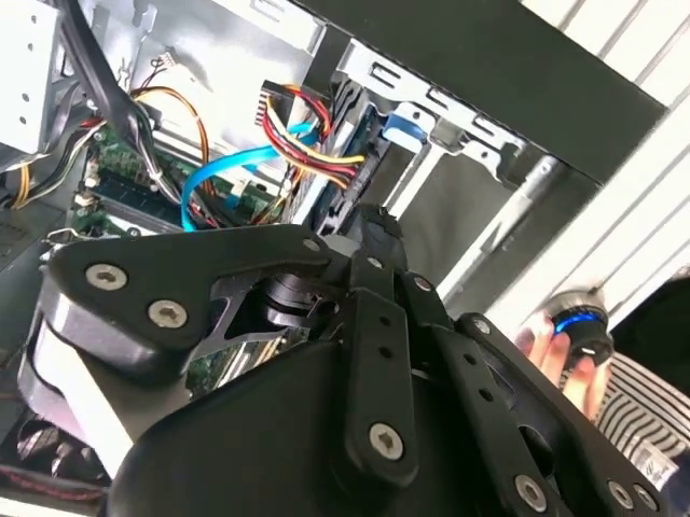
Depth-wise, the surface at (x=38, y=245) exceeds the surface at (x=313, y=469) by 27 centimeters.
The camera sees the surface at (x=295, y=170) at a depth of 28 centimeters.
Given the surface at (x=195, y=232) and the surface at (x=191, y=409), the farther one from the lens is the surface at (x=195, y=232).
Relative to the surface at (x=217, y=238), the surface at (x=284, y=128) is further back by 10 centimeters.
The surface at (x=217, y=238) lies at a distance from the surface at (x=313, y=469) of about 5 centimeters.
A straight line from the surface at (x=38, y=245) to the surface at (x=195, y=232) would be 32 centimeters long.
